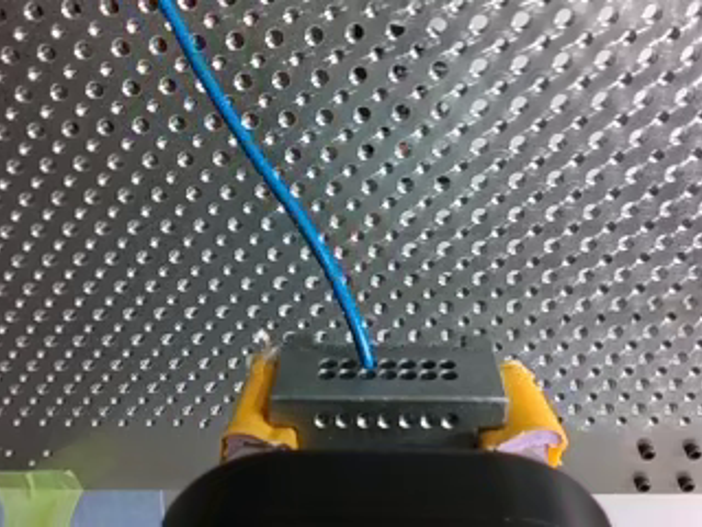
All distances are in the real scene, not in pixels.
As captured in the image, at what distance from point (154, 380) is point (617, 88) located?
337mm

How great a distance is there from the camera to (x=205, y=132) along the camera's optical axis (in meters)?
0.362

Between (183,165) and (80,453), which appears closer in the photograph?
(183,165)

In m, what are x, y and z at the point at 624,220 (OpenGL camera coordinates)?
(0.150, 0.023, -0.357)

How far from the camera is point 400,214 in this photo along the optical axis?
371mm

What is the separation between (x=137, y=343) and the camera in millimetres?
439

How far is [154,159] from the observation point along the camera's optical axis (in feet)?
1.237

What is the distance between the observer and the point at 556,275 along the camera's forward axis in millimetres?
381

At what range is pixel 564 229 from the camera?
0.364 m

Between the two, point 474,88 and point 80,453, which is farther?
point 80,453

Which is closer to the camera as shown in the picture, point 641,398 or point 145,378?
point 641,398

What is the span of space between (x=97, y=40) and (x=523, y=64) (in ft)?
0.704

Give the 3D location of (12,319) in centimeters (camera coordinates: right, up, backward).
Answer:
(-22.1, -3.7, -44.2)

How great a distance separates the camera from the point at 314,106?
347 mm

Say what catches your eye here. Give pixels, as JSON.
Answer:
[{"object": "connector", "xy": [389, 378]}]

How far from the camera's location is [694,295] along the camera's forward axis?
374mm

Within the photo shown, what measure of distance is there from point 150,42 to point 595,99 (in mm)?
227

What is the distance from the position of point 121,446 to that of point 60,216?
0.184 metres
